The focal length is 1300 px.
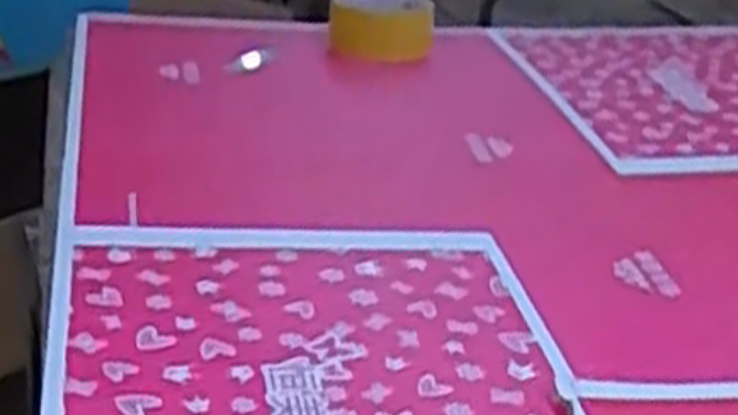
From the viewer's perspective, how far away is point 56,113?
1.328m

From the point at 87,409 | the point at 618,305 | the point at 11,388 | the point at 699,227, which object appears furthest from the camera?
the point at 11,388

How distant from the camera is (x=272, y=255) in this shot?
84.4 cm

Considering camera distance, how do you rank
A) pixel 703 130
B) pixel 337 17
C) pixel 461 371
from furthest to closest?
1. pixel 337 17
2. pixel 703 130
3. pixel 461 371

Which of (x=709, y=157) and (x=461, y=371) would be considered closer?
(x=461, y=371)

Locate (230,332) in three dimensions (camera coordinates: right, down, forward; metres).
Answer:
(-0.080, 0.072, 0.748)

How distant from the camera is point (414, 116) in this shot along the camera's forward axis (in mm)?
1191

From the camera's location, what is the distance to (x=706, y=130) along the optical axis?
1.186 metres

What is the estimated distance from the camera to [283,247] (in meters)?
0.862

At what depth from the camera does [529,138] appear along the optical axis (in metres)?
1.144

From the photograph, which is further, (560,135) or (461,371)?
(560,135)

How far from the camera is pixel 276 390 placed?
68.8 centimetres

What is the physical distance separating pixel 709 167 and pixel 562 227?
0.643ft

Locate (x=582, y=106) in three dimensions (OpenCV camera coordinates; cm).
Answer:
(20.3, -9.6, 124.0)

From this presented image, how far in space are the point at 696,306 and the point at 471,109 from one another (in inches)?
15.64

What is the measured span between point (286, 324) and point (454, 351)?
10.2cm

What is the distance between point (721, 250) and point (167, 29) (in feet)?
2.285

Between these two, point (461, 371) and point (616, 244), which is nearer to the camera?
point (461, 371)

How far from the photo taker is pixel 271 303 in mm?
794

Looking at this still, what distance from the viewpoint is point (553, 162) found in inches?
43.73

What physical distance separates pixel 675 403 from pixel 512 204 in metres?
0.320

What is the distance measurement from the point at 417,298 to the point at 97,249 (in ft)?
0.682

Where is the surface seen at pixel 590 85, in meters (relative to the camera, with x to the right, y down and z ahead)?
(0.221, -0.121, 1.298)
